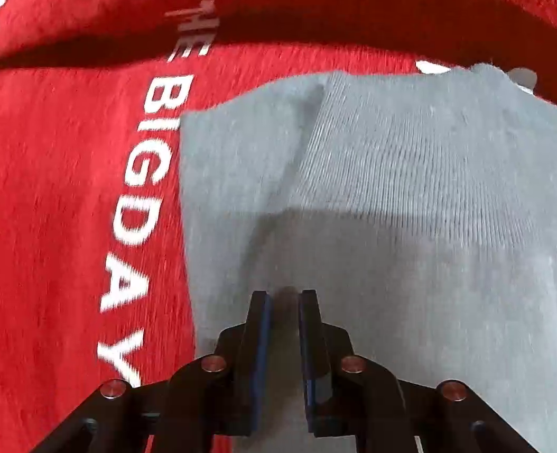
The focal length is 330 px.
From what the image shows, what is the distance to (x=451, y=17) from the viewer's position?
15.4 centimetres

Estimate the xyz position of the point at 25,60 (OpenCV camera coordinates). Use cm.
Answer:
(-22.0, -14.0, 19.0)

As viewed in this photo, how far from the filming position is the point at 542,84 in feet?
0.635

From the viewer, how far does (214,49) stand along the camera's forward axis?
0.208 m

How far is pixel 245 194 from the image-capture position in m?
0.163

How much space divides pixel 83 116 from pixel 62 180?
53mm

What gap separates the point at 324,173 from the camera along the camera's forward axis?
0.156 meters

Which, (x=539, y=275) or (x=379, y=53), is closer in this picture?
(x=539, y=275)

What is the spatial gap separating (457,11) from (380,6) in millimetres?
51

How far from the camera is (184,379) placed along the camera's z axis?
70 millimetres

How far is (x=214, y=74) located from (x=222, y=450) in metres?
0.230

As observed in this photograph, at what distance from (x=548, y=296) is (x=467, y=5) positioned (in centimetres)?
18.1

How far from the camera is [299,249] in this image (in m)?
0.143

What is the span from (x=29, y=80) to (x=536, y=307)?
15.75 inches

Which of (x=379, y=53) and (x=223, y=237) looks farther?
(x=379, y=53)

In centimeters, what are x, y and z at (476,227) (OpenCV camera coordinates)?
(10.5, 0.1, 15.1)

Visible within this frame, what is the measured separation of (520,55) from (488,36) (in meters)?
0.040

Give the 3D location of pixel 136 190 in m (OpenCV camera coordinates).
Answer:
(-0.087, -0.021, 0.187)

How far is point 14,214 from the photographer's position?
7.07 inches

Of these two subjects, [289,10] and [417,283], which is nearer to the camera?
[417,283]

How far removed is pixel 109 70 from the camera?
21.8 centimetres
